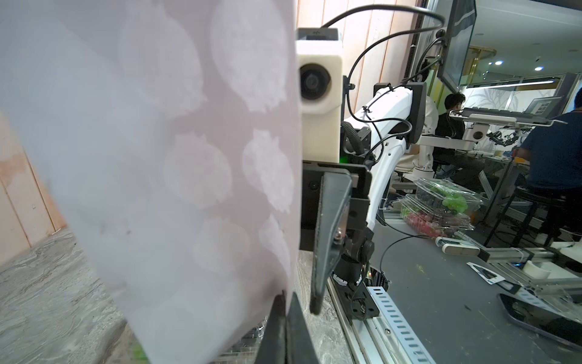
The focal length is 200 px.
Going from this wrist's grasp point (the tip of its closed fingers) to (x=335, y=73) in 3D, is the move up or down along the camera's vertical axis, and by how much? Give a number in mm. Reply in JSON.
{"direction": "up", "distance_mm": 108}

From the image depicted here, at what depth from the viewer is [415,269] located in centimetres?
53.7

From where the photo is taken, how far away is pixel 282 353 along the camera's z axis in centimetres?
6.2

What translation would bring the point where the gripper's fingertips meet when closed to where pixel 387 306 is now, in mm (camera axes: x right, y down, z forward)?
(212, 184, 331)

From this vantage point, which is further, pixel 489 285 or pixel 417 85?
pixel 489 285

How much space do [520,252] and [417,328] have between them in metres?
0.512

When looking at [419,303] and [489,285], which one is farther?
[489,285]

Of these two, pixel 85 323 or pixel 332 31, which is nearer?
pixel 332 31

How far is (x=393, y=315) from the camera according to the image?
409 millimetres

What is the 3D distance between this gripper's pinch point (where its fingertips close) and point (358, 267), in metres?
0.400

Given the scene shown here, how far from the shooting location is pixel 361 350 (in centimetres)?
34.9

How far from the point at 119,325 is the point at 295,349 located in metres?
0.439

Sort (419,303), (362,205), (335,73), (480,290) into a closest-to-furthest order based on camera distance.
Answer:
1. (335,73)
2. (362,205)
3. (419,303)
4. (480,290)

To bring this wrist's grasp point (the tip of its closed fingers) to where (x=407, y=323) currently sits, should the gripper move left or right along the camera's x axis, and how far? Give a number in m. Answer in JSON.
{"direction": "right", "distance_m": 0.235}

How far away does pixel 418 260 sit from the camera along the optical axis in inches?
22.41

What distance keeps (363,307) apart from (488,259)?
0.472 metres

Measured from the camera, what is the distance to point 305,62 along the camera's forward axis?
109mm

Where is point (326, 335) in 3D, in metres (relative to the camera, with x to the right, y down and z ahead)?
(0.072, 0.248, 0.363)

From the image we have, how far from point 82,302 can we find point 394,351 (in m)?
0.568

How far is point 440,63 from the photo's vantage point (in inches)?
18.28

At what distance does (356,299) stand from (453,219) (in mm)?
459

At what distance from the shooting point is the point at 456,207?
629 millimetres

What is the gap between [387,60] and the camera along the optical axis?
64.7 centimetres

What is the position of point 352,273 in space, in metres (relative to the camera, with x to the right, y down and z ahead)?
(0.147, 0.178, 0.447)

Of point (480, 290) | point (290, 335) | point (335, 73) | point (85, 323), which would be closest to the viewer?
point (290, 335)

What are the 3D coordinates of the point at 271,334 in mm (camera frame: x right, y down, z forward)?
(-5, 47, 70)

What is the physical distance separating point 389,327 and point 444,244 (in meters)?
0.372
